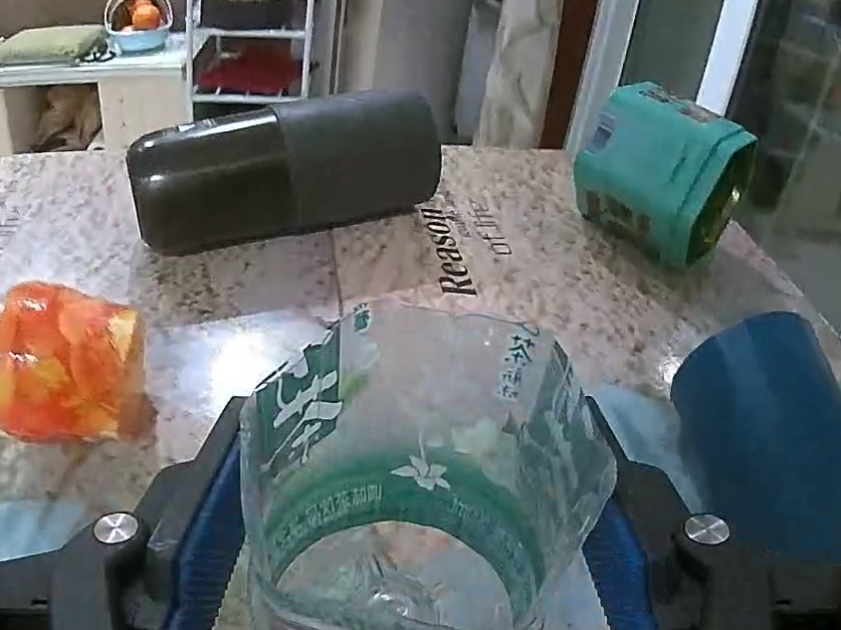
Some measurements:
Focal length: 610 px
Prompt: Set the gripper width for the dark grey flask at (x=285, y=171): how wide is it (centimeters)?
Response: roughly 7.6 cm

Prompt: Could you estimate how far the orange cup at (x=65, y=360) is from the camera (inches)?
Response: Around 7.5 in.

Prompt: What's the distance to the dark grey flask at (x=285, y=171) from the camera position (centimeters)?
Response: Roughly 32.1 cm from the viewpoint.

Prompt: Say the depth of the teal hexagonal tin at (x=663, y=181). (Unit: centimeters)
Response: About 34.7 cm from the camera.

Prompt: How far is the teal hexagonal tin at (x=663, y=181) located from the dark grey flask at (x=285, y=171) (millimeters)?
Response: Estimated: 221 mm.

